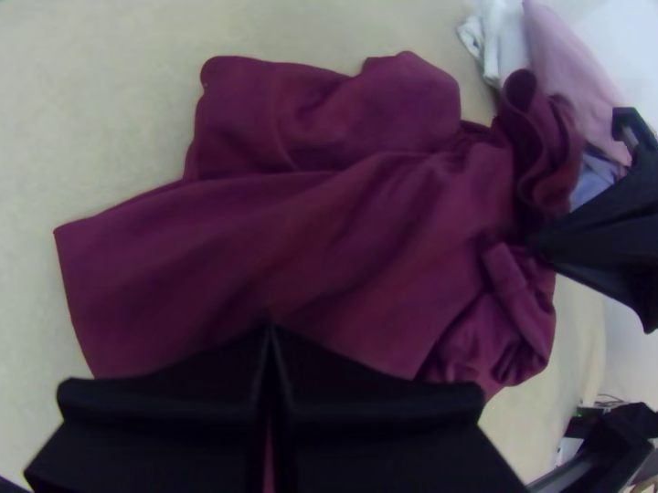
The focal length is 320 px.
### What's the distance to the spot at 339,225 from the camera position?
approximately 5.1 in

### closer to camera: the spot at 37,449 or the spot at 340,88?
the spot at 37,449

### Which sits further from the lens, the spot at 150,217 or the spot at 420,177?
the spot at 420,177

### depth of the spot at 449,301
approximately 5.6 in

### What distance is the spot at 169,110 from the camera at?
approximately 5.1 in

